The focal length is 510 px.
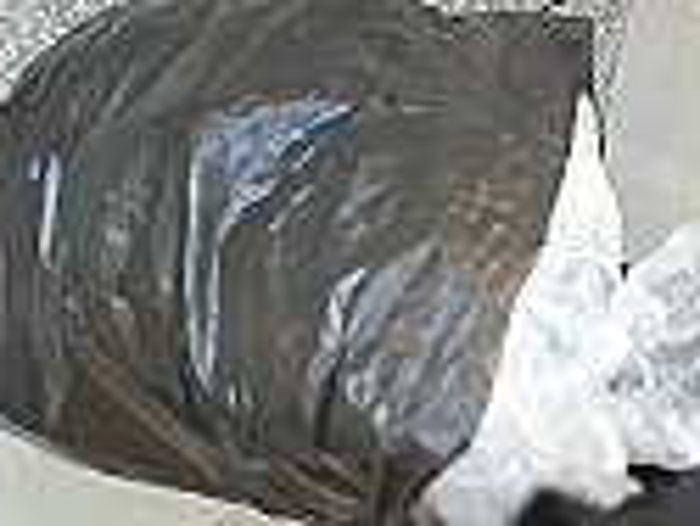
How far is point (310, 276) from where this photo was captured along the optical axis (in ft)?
0.476

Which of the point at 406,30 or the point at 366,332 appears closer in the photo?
the point at 366,332

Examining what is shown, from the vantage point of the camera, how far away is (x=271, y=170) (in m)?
0.158

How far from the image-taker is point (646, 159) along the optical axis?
100.8 centimetres

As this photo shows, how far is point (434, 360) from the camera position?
131 millimetres

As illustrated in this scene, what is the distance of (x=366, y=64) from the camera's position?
0.168 meters

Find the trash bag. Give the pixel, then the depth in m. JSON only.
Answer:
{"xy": [260, 265], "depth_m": 0.151}

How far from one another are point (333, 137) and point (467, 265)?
0.058 meters

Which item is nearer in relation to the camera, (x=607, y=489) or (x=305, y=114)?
(x=607, y=489)

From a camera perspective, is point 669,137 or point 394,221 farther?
point 669,137

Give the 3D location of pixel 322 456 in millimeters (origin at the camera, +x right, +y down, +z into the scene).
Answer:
(-8, 53, 141)

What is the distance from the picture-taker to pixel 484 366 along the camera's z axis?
12.9 centimetres

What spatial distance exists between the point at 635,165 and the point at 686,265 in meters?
0.995

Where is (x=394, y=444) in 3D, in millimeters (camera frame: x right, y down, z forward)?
(12, 47, 131)

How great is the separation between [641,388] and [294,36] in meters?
0.159

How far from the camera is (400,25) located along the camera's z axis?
0.181 m

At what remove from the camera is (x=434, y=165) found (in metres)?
0.148
